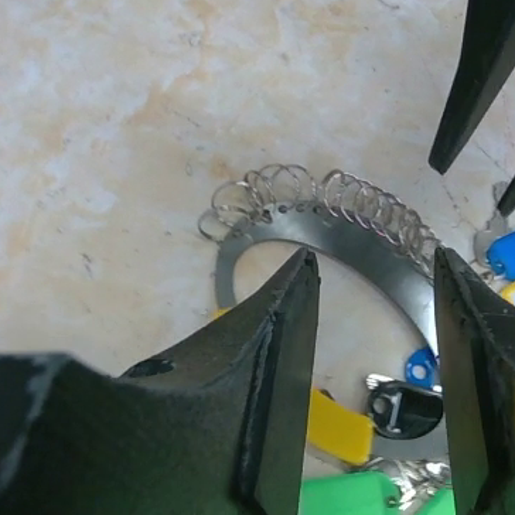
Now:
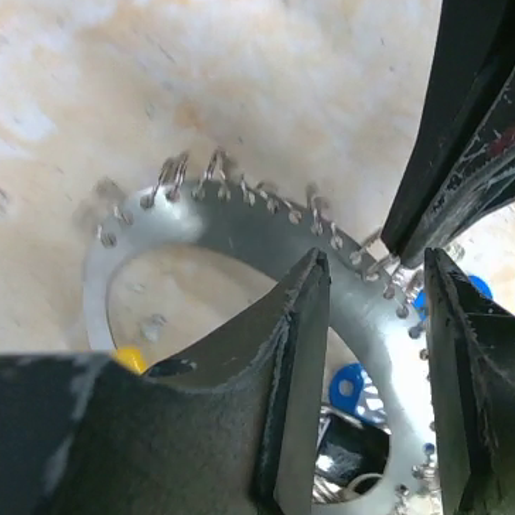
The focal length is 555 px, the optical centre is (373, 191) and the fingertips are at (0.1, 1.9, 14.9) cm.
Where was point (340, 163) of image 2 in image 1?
[355, 178]
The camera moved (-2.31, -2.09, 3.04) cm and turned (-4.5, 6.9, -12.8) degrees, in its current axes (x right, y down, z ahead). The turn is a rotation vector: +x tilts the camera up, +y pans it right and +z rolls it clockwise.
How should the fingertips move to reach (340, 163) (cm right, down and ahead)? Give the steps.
Match in image 1: (355, 178)
Lens distortion: small
With the camera's turn undone = (355, 178) rotated by (4.5, -6.9, 12.8) degrees = (296, 123)
Disparity in x = 296 − 340 = -44 px
Pixels from centre = 296 − 373 = -77 px
Depth = (focal length × move right − pixels from centre × move ahead) ÷ disparity = (555 × (-2.31) − (-77) × 3.04) ÷ (-44) = (-1282.05 − (-234.08)) ÷ (-44) = -1047.97 ÷ (-44) = 23.8 cm
Right of the camera = (x − centre x) × depth ÷ focal length = (340 − 373) × 23.8 ÷ 555 = -1.4 cm
Down from the camera = (y − centre y) × depth ÷ focal length = (163 − 191) × 23.8 ÷ 555 = -1.2 cm
From the fingertips = (right, down, depth) − fingertips = (-1.4, -1.2, 23.8) − (0.1, 1.9, 14.9) = (-1.5, -3.1, 8.9) cm
Would the fingertips close on that exact spot? no
